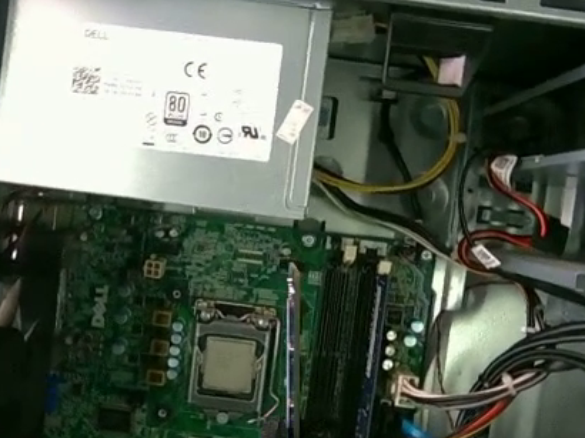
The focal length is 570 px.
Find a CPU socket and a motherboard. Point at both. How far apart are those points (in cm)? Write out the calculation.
CPU socket: pixel (230, 353), depth ≈ 34.3 cm
Motherboard: pixel (167, 381), depth ≈ 35.0 cm
Gap in the image plane ≈ 4.4 cm
Depth gap = 35.0 - 34.3 = 0.7 cm
Straight-line distance = sqrt(gap in the image plane^2 + depth gap^2) = sqrt(4.4^2 + 0.7^2) = 4.5 cm
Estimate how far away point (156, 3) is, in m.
0.202
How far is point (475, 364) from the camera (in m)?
0.363
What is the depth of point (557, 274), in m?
0.226
